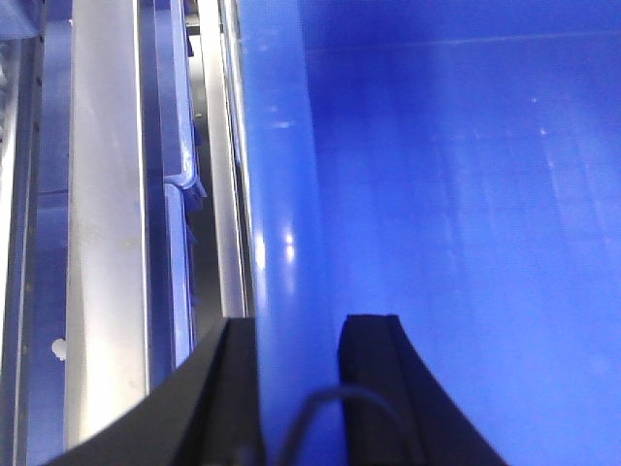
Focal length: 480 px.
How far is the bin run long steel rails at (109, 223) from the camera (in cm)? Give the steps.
Real span ≈ 3.7 cm
Endpoints: (70, 223), (144, 223)
Apparent span = 144 - 70 = 74 px
Distance from the camera = focal length × real span / apparent span = 480 × 3.7 / 74 = 24.0 cm
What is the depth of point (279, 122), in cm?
9.6
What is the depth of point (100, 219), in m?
0.249
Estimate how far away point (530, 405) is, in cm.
25.1
